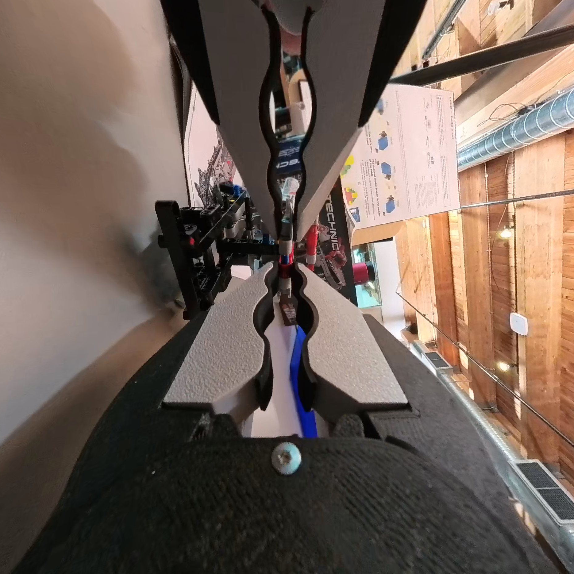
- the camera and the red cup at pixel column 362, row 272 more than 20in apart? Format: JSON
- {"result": true}
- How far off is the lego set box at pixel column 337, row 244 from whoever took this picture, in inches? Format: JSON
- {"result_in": 15.9}
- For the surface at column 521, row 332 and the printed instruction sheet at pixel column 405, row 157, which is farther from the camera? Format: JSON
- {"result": "surface at column 521, row 332"}
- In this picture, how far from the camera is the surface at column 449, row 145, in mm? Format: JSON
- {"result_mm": 625}
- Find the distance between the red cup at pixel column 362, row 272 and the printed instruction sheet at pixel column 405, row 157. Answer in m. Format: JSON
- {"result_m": 0.277}
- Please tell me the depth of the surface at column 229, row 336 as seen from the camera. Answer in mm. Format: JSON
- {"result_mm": 83}
